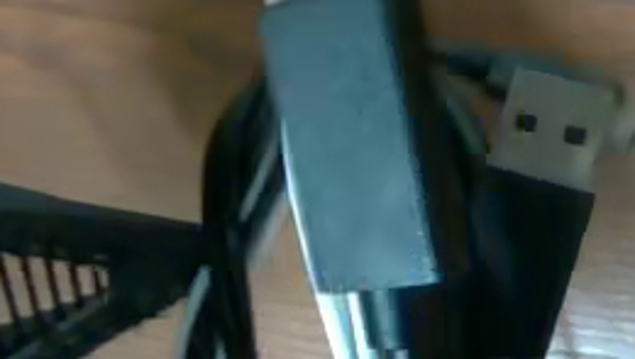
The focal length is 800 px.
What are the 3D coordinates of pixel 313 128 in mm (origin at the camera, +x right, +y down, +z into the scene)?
(0, -6, 92)

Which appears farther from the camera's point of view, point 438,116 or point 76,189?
point 76,189

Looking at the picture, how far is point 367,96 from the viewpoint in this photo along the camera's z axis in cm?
8.9

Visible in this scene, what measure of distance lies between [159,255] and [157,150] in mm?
113

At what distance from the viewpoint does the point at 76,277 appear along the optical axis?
0.611ft

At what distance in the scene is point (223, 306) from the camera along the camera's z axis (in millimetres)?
181

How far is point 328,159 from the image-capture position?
0.09 m

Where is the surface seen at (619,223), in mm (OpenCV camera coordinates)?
(83, 12, 210)

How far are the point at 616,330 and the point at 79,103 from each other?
0.691 feet

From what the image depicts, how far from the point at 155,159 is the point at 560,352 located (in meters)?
0.16

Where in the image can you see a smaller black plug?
[553, 133]

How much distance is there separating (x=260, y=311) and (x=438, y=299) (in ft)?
0.60

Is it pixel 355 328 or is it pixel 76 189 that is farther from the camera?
pixel 76 189

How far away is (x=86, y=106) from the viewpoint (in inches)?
12.16

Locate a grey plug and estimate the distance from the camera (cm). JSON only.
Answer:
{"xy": [340, 74], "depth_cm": 9.0}

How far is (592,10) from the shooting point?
21.5cm

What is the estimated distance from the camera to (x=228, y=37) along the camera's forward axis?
0.28 metres

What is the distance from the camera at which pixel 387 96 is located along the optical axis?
88 millimetres

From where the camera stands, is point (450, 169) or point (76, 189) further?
point (76, 189)
